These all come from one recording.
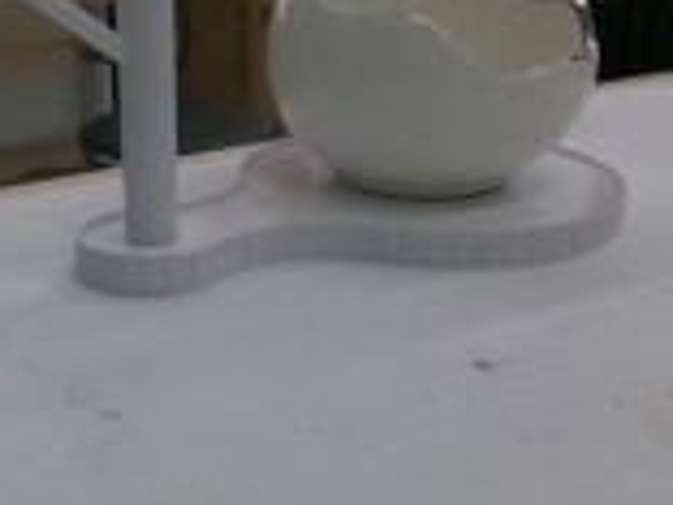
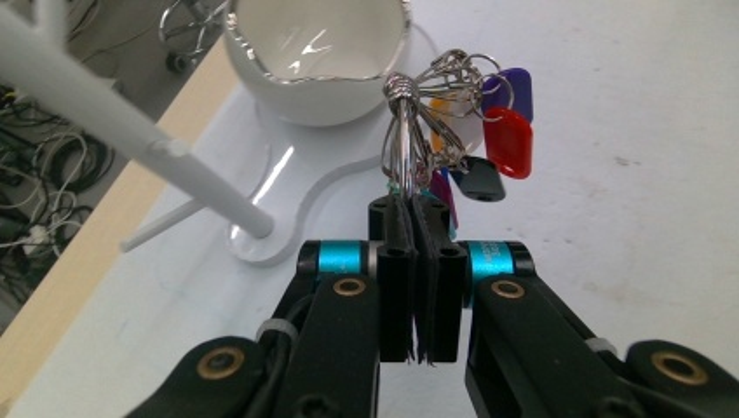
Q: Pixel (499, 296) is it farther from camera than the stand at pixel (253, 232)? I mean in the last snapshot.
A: no
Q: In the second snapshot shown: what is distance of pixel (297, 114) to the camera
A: approx. 270 mm
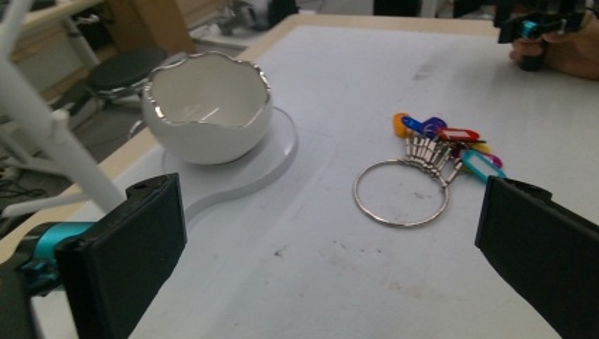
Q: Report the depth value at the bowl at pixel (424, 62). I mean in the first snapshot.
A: approx. 366 mm
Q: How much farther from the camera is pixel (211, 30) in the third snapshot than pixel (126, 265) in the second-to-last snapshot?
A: 2305 mm
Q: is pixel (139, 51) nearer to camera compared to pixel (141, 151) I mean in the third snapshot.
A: no
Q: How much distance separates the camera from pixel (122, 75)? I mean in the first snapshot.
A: approx. 330 mm
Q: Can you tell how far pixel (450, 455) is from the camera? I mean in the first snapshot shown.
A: approx. 240 mm
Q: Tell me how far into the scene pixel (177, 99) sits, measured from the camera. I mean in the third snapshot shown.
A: approx. 339 mm
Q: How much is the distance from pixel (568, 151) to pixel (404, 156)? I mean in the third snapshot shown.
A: approx. 161 mm
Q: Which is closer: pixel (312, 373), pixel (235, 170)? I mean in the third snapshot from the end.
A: pixel (312, 373)
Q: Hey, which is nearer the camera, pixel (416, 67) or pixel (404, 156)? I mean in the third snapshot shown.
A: pixel (404, 156)
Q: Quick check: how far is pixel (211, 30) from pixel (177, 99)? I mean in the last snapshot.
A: approx. 2612 mm
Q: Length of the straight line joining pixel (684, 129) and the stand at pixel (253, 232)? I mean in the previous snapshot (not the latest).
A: approx. 321 mm
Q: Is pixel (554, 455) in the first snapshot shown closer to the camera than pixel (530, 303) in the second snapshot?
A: no
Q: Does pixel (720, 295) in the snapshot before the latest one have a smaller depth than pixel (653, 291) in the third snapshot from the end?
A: yes
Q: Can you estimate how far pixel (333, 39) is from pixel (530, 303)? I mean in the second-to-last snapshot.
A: approx. 295 mm
